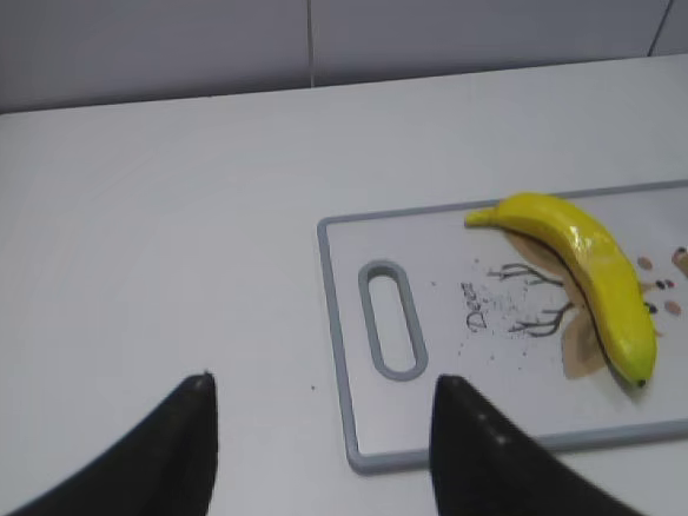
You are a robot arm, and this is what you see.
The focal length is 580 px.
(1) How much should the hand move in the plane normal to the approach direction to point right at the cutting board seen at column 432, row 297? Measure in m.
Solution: Shift 0.091 m right and 0.114 m down.
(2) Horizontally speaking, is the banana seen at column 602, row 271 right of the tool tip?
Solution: Yes.
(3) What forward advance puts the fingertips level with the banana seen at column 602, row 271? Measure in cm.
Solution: 30.8 cm from the fingertips.
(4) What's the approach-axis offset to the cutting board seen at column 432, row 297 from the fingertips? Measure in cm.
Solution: Roughly 32.6 cm ahead of the tips.
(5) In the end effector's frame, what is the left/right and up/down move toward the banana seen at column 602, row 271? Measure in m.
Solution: Go 0.212 m right and 0.085 m down.
